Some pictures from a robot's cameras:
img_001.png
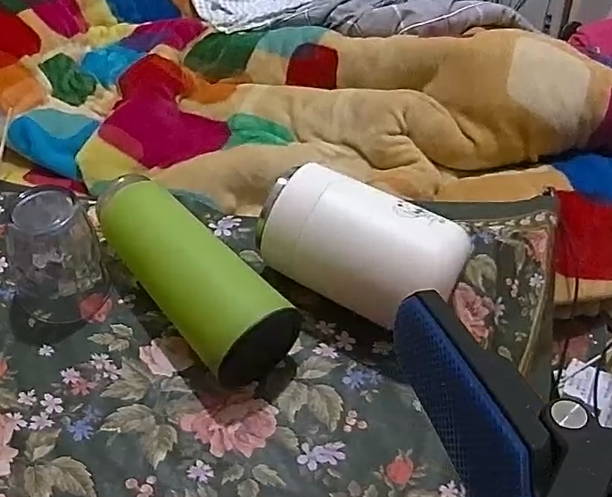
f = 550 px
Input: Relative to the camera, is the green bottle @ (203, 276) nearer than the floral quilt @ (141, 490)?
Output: No
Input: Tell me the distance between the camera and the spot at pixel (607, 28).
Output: 47 inches from the camera.
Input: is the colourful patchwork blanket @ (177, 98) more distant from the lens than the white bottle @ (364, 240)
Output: Yes
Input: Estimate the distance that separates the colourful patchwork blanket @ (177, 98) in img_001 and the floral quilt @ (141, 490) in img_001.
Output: It comes to 23 inches.
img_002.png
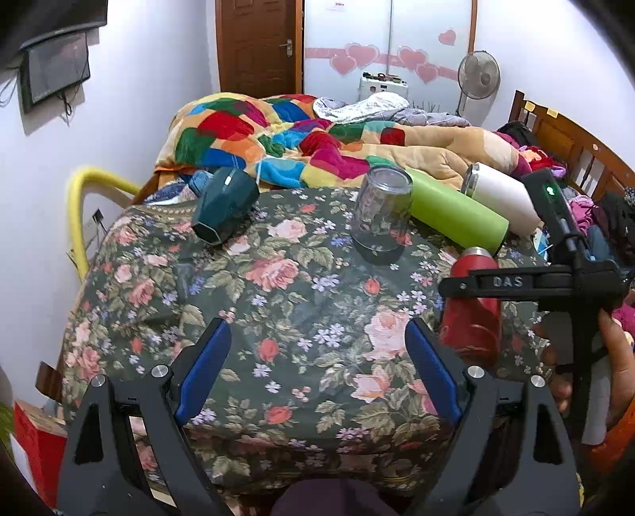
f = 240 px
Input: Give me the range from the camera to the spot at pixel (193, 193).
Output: The spot at pixel (193, 193) sits about 22 inches away.
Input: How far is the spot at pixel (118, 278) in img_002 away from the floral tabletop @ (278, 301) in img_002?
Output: Close to 11 inches.
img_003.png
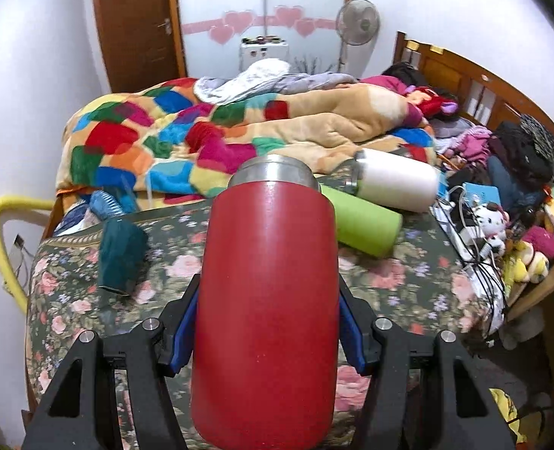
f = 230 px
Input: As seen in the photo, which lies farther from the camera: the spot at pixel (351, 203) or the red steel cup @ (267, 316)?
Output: Probably the spot at pixel (351, 203).
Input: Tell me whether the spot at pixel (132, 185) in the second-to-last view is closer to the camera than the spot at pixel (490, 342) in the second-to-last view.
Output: No
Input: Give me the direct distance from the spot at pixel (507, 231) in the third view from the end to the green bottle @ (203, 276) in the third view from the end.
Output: ~14 inches
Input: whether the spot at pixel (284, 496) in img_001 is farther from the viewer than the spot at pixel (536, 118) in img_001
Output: No
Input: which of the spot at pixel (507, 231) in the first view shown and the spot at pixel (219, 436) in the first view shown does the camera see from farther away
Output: The spot at pixel (507, 231) in the first view shown, it's more distant.
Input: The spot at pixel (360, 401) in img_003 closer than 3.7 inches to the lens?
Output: No
